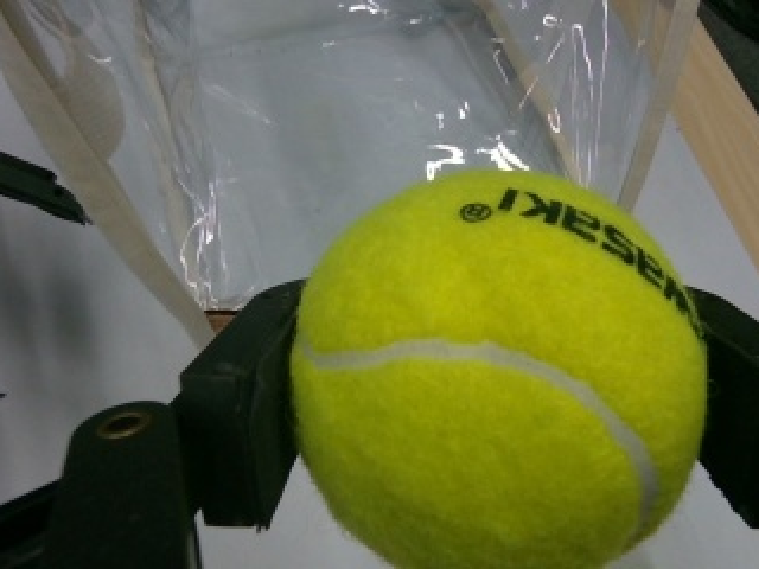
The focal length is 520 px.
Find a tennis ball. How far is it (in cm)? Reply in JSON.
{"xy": [499, 359], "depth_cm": 6.1}
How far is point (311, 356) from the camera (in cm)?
7.3
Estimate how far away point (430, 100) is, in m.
0.35
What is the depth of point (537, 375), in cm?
6.1
